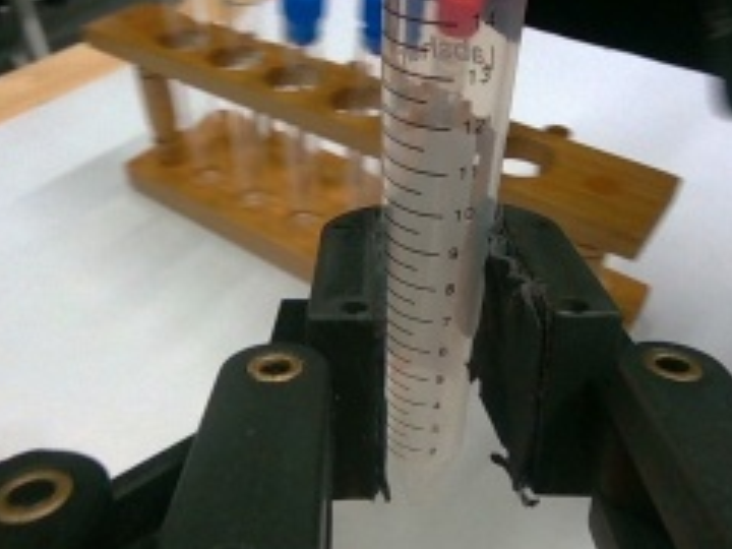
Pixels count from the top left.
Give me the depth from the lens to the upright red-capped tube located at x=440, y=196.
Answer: About 3.2 inches
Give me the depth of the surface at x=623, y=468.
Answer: About 2.9 inches
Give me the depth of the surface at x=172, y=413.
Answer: About 9.4 inches
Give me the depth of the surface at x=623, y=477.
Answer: About 2.9 inches
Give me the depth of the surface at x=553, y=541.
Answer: About 8.0 inches
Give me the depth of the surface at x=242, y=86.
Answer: About 9.4 inches
